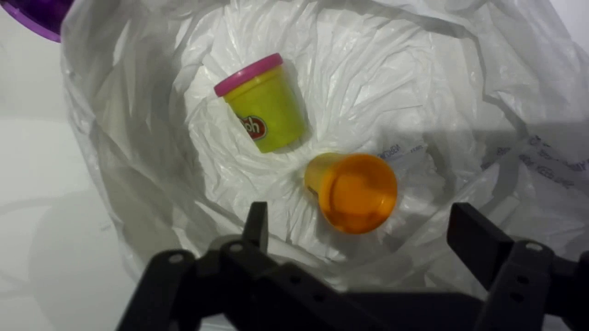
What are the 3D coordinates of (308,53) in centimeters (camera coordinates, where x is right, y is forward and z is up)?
(0.8, 24.2, 8.1)

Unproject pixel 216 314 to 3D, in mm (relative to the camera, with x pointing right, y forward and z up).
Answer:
(-28, 119, -52)

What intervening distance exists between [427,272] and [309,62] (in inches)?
6.40

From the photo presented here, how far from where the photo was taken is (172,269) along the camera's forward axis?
0.332 feet

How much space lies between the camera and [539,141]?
0.645 ft

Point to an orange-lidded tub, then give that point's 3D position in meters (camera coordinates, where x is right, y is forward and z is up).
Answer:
[356, 193], at (0.037, 0.204, -0.016)

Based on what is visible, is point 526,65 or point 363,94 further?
point 363,94

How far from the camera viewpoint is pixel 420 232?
241 mm

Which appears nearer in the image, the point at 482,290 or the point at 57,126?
the point at 482,290

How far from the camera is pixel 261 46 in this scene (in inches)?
9.59

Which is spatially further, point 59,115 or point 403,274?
point 59,115

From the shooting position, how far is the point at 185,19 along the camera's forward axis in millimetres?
237

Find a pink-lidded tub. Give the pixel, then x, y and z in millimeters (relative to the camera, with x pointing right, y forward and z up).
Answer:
[271, 112], at (-16, 216, 35)

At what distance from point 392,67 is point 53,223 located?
31.6cm

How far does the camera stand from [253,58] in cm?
24.7

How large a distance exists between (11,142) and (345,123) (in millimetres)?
286

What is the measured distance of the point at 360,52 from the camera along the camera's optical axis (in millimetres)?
238

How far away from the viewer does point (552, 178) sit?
0.672 feet

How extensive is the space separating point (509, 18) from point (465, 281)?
151 mm
